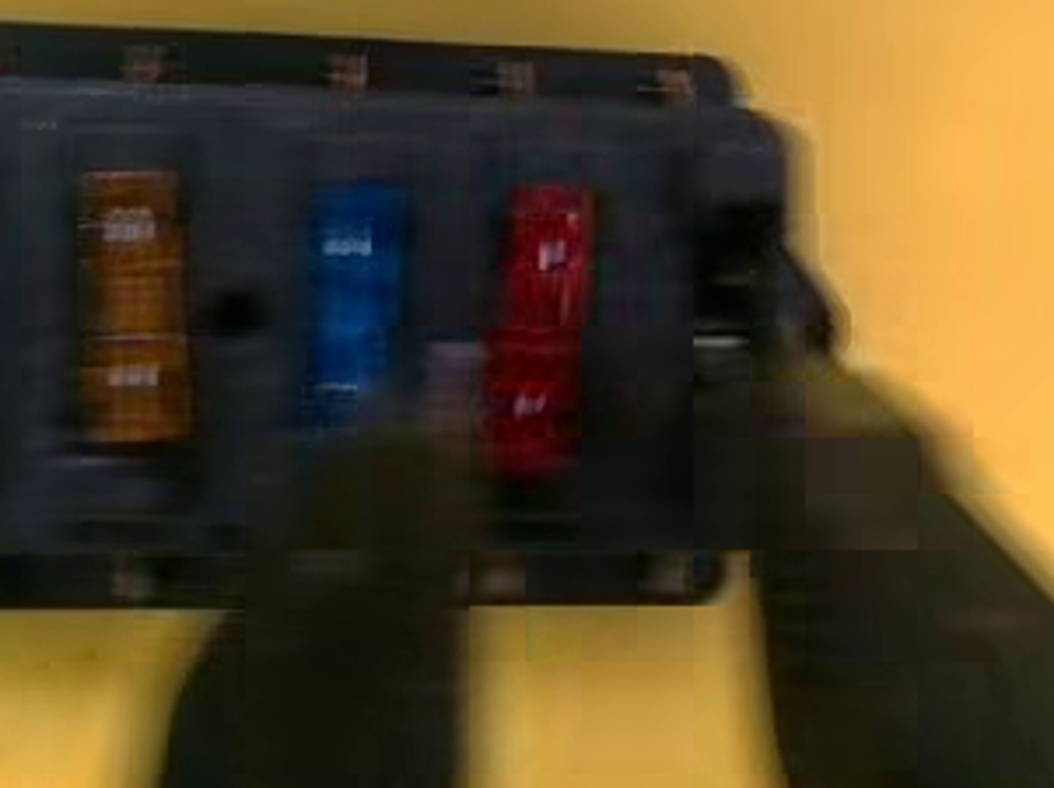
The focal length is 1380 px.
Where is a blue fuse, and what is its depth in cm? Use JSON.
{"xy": [355, 215], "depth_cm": 11.1}
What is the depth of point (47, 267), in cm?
10.9
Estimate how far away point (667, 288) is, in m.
0.117
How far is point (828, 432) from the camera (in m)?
0.085
